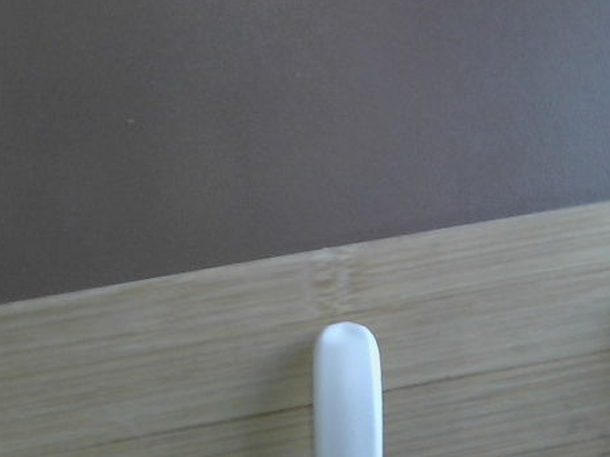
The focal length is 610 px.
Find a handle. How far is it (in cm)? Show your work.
Position in the image: (348, 384)
Edges: (315, 440), (382, 440)
Apparent size = 382 − 315 = 67 px
True size ≈ 1.5 cm
Distance = focal length × true size ÷ apparent size = 610 × 1.5 ÷ 67 = 13.7 cm
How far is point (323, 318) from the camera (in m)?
0.172
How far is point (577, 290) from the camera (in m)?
0.177
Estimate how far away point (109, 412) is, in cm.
16.4
